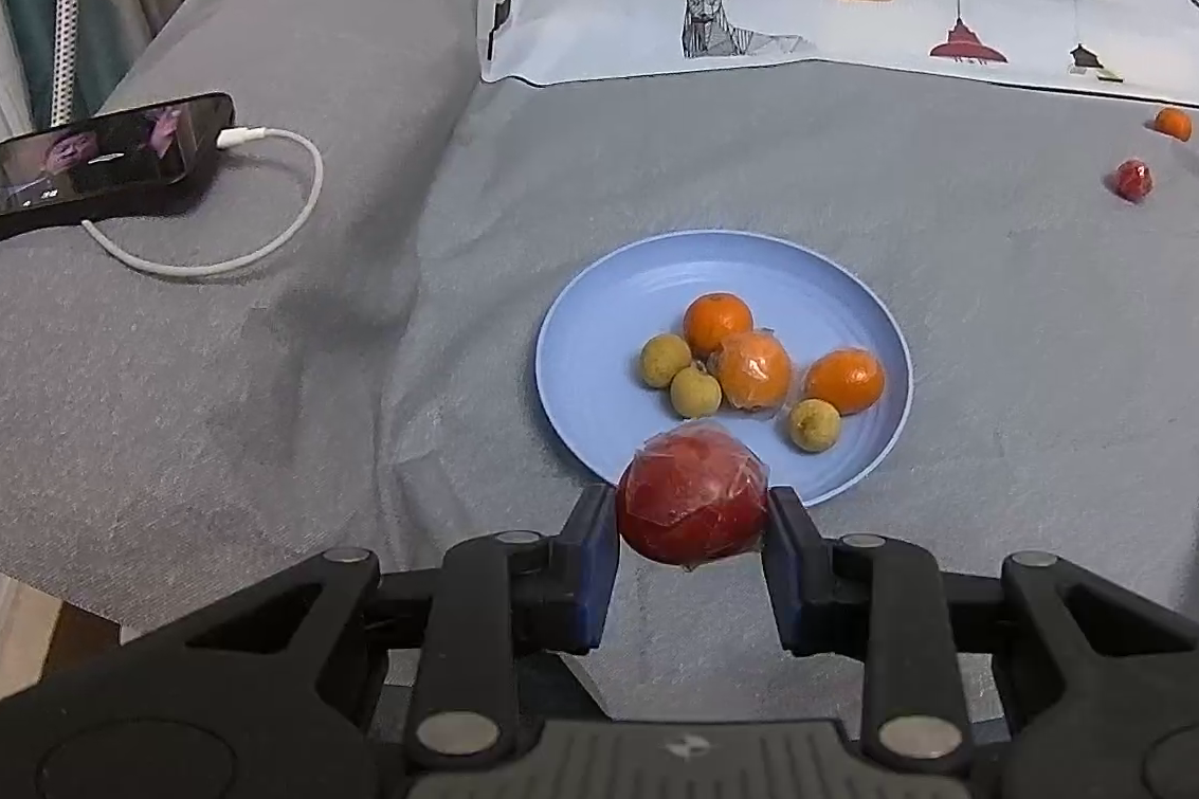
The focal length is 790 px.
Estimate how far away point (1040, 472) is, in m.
0.388
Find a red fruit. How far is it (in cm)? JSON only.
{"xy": [690, 497], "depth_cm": 14.0}
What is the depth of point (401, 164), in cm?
40.9
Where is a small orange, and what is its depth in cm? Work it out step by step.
Position in the image: (849, 378)
Opposite edges: (814, 363), (881, 395)
Span in the image = sqrt((881 - 814)^2 + (395 - 363)^2) = 74 px
Real span: about 3.9 cm
Distance from the camera = focal length * real span / span in the image = 790 * 3.9 / 74 = 41.6 cm
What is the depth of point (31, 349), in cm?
22.1
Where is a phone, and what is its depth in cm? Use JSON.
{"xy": [148, 159], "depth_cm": 27.8}
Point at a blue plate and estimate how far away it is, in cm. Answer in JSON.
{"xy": [637, 292], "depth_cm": 46.2}
